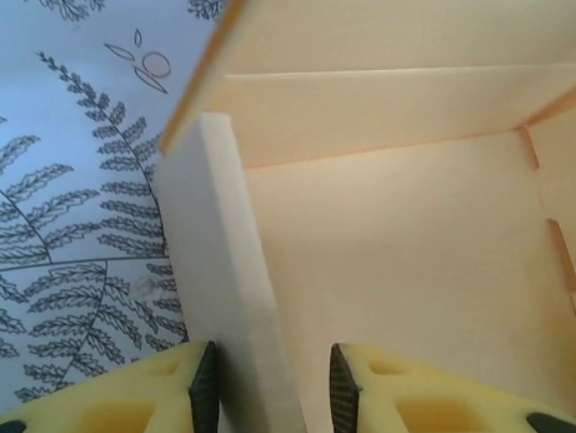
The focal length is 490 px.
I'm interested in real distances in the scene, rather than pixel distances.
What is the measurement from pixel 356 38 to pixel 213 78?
0.028 m

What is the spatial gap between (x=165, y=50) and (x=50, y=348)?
0.079m

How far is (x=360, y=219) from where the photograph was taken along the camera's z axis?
14.1 centimetres

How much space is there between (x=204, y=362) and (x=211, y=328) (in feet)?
0.049

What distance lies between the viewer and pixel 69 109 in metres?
0.111

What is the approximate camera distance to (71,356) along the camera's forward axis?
101 millimetres

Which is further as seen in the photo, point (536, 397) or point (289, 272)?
point (536, 397)

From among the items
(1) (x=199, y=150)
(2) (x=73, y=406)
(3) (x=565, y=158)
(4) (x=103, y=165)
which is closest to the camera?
(2) (x=73, y=406)

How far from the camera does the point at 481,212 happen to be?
0.543ft

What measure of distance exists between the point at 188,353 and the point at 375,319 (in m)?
0.067

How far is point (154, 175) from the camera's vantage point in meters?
0.117

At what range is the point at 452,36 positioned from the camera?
0.102m

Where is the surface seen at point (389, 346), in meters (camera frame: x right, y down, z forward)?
(0.027, 0.035, 0.137)

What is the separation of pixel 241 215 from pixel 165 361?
0.027m

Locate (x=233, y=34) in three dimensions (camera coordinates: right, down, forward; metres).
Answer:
(-0.009, -0.030, 0.077)

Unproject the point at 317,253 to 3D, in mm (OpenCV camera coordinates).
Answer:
(8, 10, 132)

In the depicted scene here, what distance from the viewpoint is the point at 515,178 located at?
0.178 meters

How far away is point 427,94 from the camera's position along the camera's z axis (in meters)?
0.125

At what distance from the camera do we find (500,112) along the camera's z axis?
0.159m

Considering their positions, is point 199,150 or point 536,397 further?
point 536,397

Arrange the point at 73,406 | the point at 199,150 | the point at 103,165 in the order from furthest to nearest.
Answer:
1. the point at 103,165
2. the point at 199,150
3. the point at 73,406

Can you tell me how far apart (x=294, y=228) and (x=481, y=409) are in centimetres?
7.2

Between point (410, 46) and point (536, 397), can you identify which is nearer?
point (410, 46)
